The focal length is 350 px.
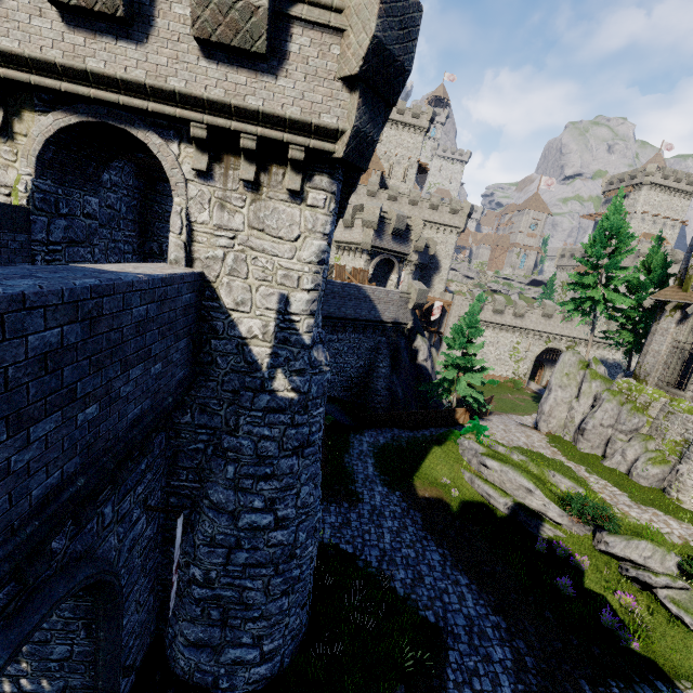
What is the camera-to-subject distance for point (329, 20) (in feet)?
21.5

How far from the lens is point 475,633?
1226cm

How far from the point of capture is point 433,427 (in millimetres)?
27672

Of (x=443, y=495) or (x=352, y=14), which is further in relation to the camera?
(x=443, y=495)

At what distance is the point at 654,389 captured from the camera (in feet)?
74.1

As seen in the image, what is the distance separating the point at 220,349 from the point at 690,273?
92.0 feet

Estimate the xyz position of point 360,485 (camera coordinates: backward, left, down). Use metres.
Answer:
(-19.44, -0.76, 7.81)

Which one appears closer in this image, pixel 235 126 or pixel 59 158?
pixel 235 126

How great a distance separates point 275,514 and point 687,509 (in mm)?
22479

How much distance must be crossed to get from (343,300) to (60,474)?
22.2 meters

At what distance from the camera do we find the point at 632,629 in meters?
13.6

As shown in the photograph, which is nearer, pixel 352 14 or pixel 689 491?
pixel 352 14

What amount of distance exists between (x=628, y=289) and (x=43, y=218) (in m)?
38.1

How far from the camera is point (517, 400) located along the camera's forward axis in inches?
1704

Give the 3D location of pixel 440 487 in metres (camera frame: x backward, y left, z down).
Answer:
(-20.44, -5.52, 8.33)

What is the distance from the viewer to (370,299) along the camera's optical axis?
88.0 ft

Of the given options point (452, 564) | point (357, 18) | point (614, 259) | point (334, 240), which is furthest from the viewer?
point (334, 240)

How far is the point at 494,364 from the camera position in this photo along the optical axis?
4922 cm

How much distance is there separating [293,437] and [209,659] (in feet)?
22.1

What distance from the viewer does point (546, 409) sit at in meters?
26.9

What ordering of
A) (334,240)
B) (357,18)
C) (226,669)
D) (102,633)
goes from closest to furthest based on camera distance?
(357,18) → (102,633) → (226,669) → (334,240)

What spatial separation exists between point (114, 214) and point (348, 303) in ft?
51.4

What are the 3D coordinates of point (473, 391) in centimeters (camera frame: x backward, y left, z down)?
(-2658, -976, 345)
